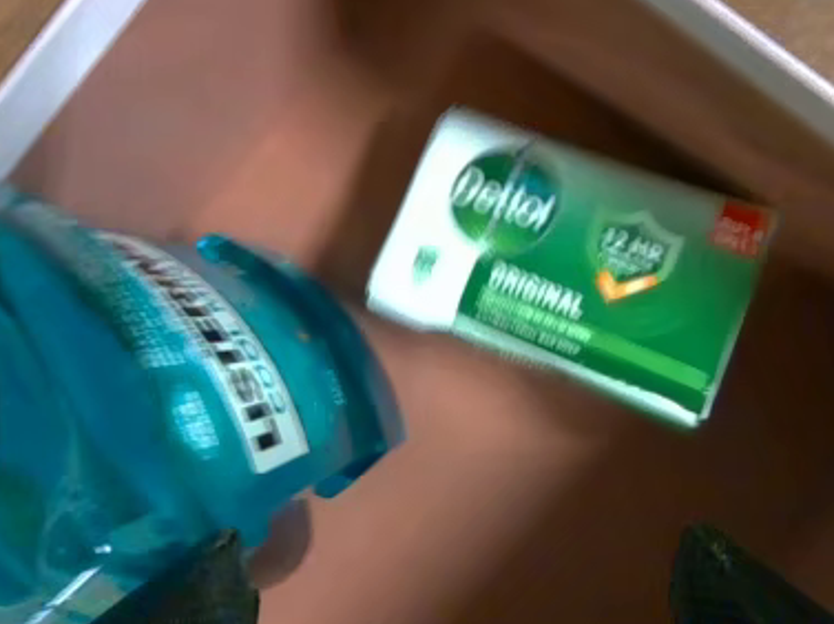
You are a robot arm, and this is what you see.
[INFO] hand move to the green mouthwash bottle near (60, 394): Left 50 millimetres, up 23 millimetres, forward 4 millimetres
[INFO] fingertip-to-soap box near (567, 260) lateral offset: Right 25 millimetres
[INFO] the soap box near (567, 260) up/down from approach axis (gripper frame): Up 4 millimetres
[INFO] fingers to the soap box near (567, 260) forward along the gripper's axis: 96 millimetres
